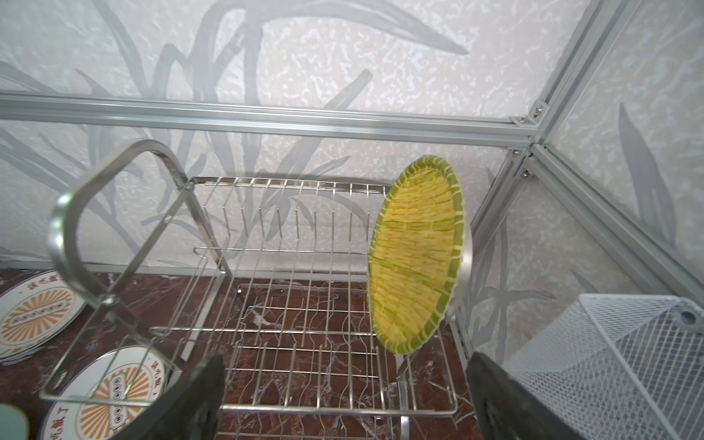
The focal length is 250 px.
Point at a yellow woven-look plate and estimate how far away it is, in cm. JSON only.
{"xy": [417, 252], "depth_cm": 24.8}
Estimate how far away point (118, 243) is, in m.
0.610
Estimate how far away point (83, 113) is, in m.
0.368
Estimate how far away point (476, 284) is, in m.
0.576
